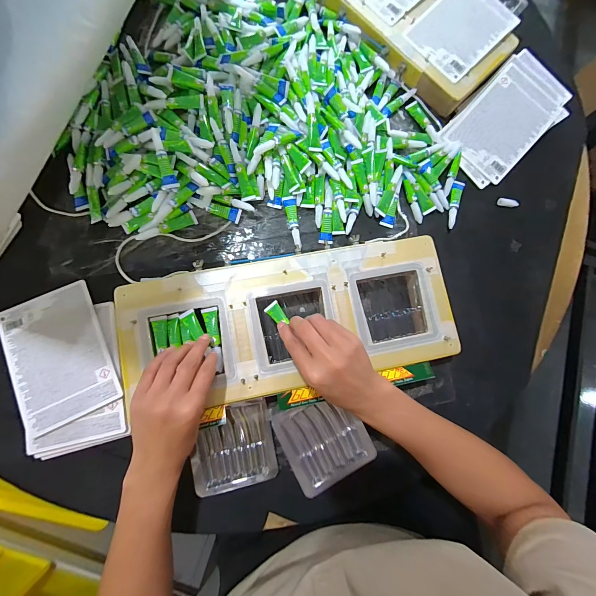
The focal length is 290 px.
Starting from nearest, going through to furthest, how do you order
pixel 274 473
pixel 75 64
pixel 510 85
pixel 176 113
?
pixel 75 64
pixel 274 473
pixel 176 113
pixel 510 85

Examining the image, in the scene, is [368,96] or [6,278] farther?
[368,96]

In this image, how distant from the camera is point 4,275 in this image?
0.395m

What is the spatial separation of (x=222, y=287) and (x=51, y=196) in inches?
11.11

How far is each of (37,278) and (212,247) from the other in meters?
0.233

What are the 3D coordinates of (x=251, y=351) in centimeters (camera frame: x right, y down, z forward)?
(-5.9, 6.7, 37.0)

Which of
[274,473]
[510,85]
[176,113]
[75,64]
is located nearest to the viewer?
[75,64]

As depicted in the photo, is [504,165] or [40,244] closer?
[40,244]

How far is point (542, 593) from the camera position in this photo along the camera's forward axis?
0.675 feet

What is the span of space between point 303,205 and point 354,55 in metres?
0.271

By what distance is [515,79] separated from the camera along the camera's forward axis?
18.59 inches

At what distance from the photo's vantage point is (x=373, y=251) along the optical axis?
40.3 centimetres

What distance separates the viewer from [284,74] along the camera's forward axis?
43.5 centimetres

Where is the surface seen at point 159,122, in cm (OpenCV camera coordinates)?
(-19.3, -24.4, 41.0)

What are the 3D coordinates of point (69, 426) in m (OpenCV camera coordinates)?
(-0.280, 0.157, 0.361)

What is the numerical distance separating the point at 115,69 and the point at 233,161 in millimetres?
241

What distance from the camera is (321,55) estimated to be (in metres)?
0.455

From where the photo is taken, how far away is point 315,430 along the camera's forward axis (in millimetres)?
382

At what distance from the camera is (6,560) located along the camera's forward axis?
0.473 meters

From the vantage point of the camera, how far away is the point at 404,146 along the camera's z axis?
45.9 cm

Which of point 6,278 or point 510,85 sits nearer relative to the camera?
point 6,278

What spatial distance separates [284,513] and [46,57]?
56.2 cm

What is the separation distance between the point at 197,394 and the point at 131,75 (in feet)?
1.547
